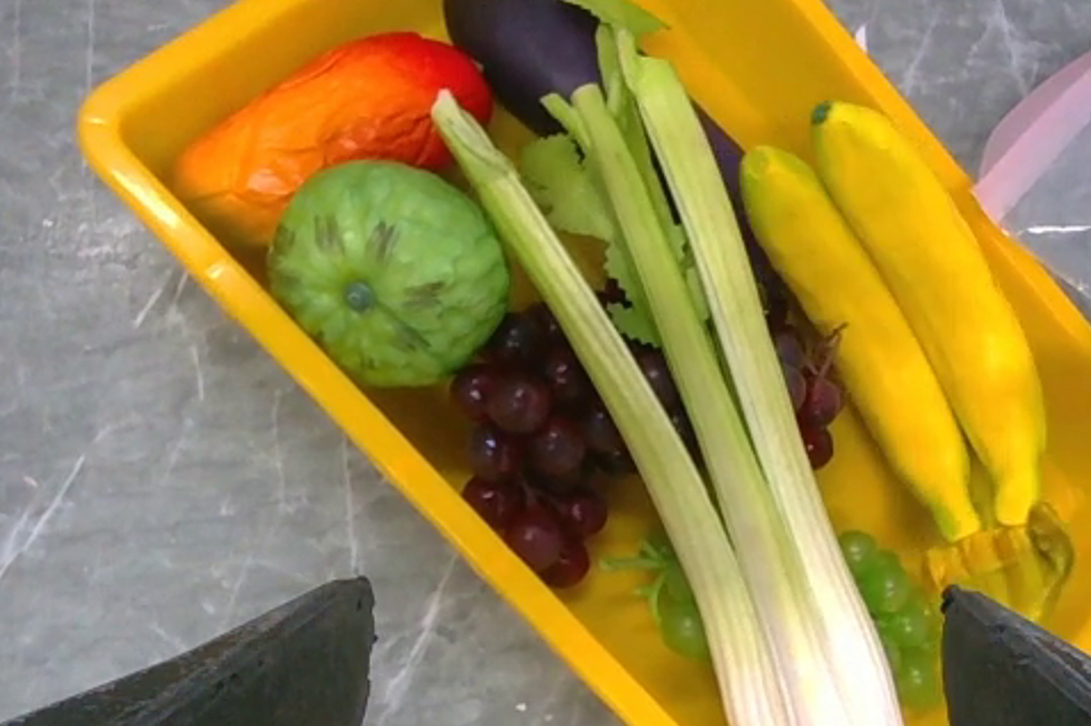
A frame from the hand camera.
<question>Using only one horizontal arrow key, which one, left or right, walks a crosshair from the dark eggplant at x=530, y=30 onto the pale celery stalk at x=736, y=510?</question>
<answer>right</answer>
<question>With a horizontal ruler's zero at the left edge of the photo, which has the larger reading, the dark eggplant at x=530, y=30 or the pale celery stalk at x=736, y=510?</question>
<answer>the pale celery stalk</answer>
